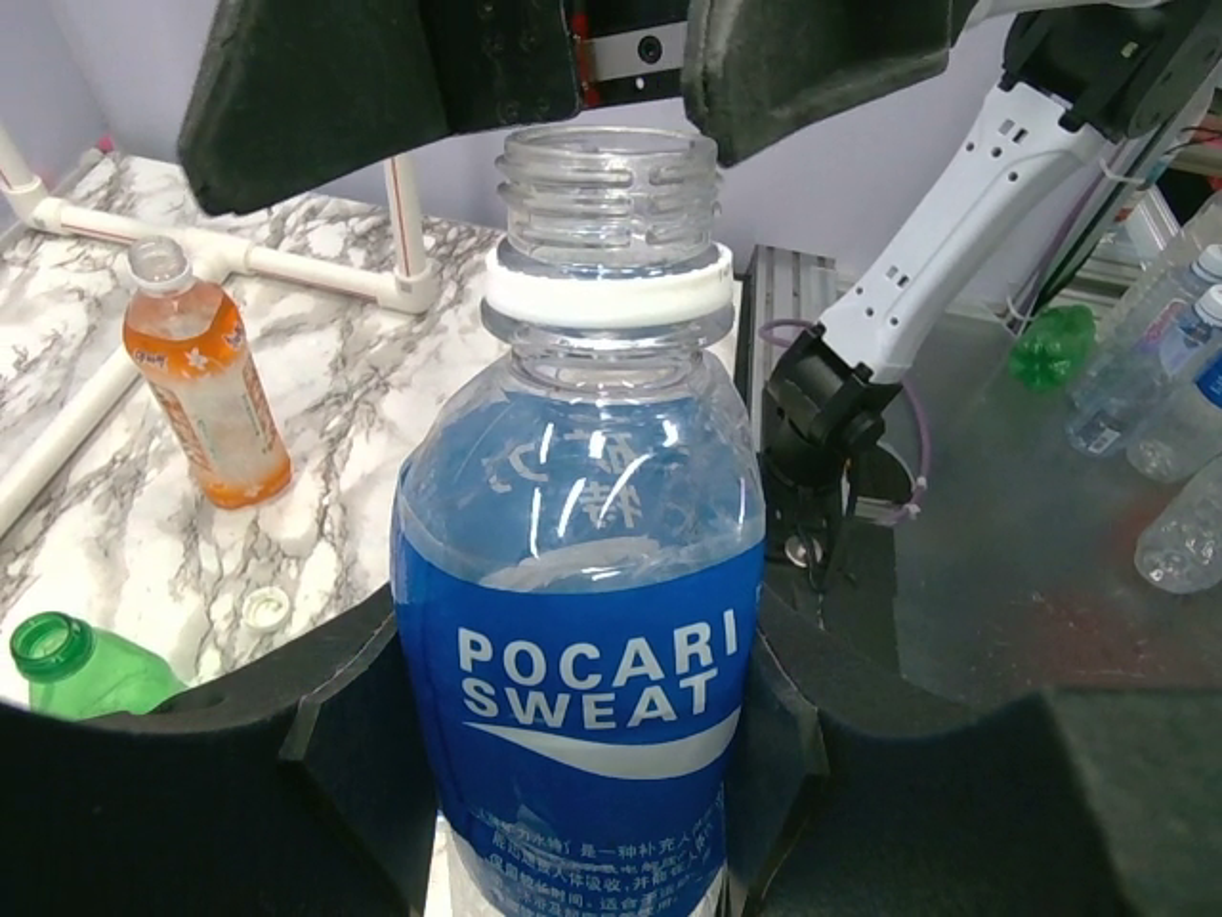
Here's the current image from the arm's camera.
To move the orange bottle near (184, 335) to the centre of the picture, should it be slid left or right?
1. left 2. right
Answer: 2. right
If the wrist rolled 180 degrees so the camera is upside down, would the pocari bottle near (579, 533) show up to the right or left of the green bottle near (1054, 348)?
1. right 2. left
Answer: 1. right
After turning the picture upside down, would the pocari bottle near (579, 533) end up nearer the bottom edge than the green bottle near (1054, 348)?
1. no 2. yes
Answer: 1. no
If you stood opposite the camera facing the lens, which side is the orange bottle near (184, 335) on, left or right?
1. left 2. right
Answer: 2. right
Should the photographer's focus distance for the orange bottle near (184, 335) be set nearer or farther compared with that for the green bottle near (1054, 348)?
1. farther 2. nearer
Answer: 2. nearer
Would you be wrong to say the green bottle near (1054, 348) is in neither the centre nor the right of the picture?
1. no 2. yes
Answer: 2. yes
